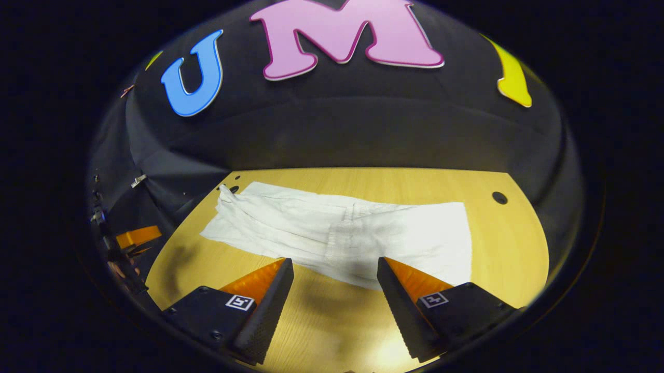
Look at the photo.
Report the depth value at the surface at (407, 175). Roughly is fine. 39 centimeters.
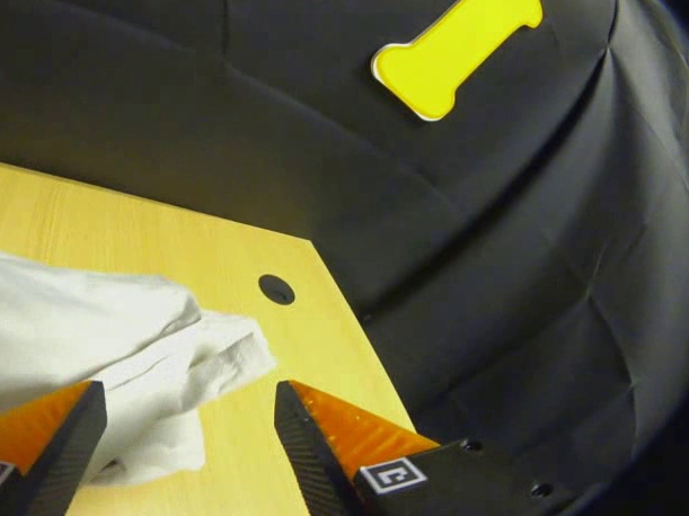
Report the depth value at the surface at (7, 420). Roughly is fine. 7 centimeters.
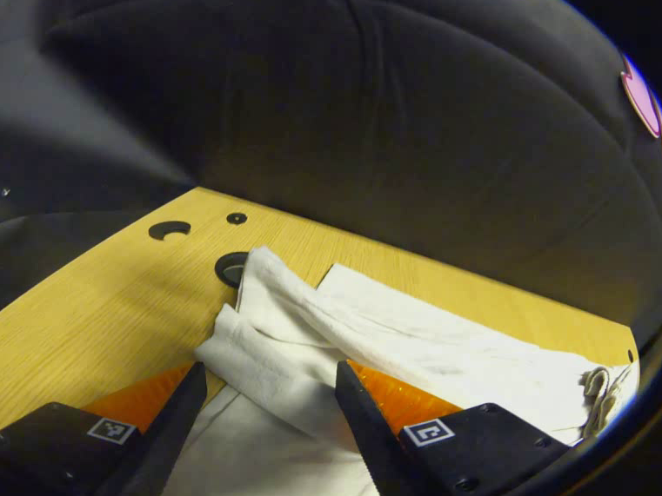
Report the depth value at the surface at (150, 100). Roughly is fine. 22 centimeters.
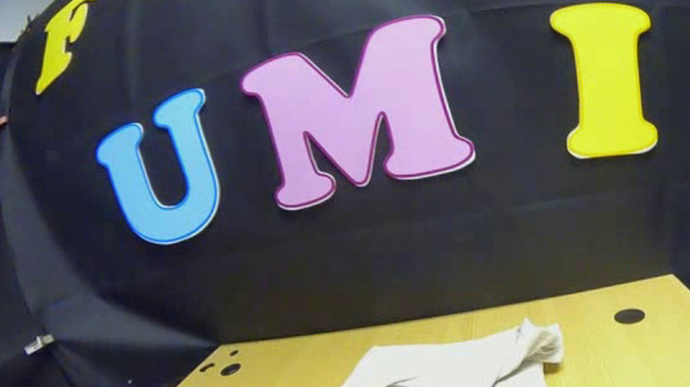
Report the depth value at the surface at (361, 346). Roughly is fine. 74 centimeters.
